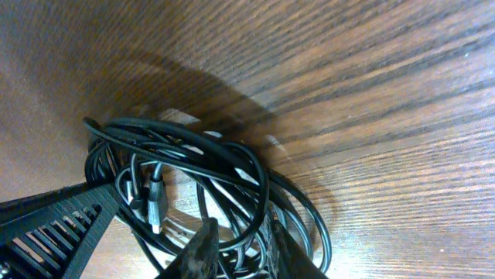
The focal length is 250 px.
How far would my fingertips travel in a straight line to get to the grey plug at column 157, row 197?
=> 0.069 metres
